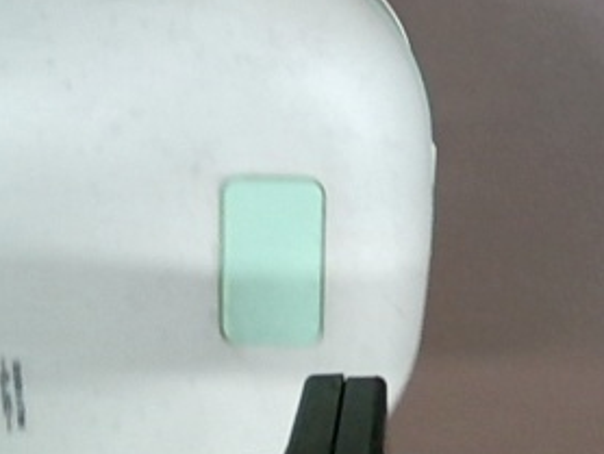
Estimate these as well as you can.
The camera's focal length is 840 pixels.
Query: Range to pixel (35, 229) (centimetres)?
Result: 22.1 cm
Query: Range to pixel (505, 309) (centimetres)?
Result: 40.2 cm
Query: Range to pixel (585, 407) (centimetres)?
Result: 41.2 cm
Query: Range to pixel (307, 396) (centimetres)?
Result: 14.4 cm
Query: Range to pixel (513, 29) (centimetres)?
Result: 36.2 cm
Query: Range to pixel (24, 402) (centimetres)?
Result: 23.9 cm
